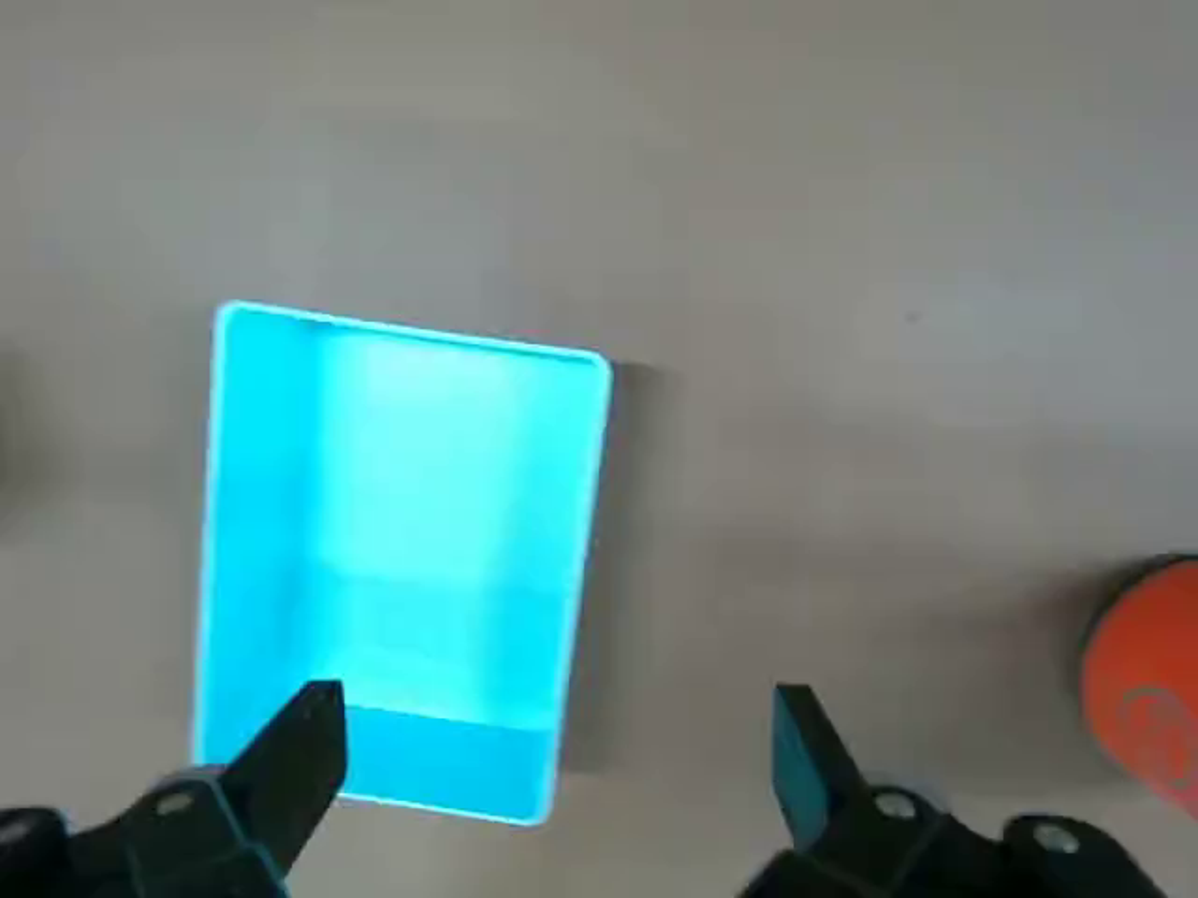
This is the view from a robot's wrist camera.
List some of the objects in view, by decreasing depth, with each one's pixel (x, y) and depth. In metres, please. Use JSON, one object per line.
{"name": "blue plastic bin", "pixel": [399, 515], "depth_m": 0.563}
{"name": "orange can", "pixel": [1139, 678], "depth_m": 0.499}

